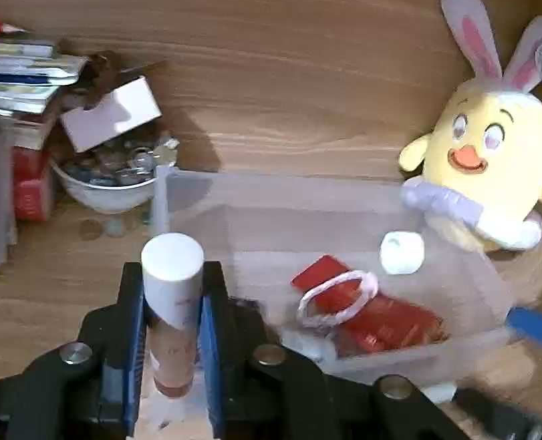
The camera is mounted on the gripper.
Q1. 58 centimeters — is the tabletop near [15, 327] closer than that to the camera?
A1. yes

Q2. I'd like to know which is nearer the camera: the spot at pixel [341, 258] or the spot at pixel [470, 282].
A2. spot at pixel [470, 282]

Q3. The spot at pixel [79, 293] — depth? Answer in cm. Leave out the unit.
A3. 27.2

Q4. What's the camera depth reading for the spot at pixel [115, 75]? Answer in cm. Leave out the unit.
A4. 27.8

Q5. How much distance separates the camera from the spot at pixel [208, 349]? Answer in cm. Leave out the unit.
A5. 9.1

Q6. What depth would a depth sensor at the camera report for the spot at pixel [371, 280]? Answer in cm. Leave out the unit.
A6. 32.7

Q7. Tell me if the spot at pixel [21, 264] is nearer to the camera than 40 centimeters.
A7. yes

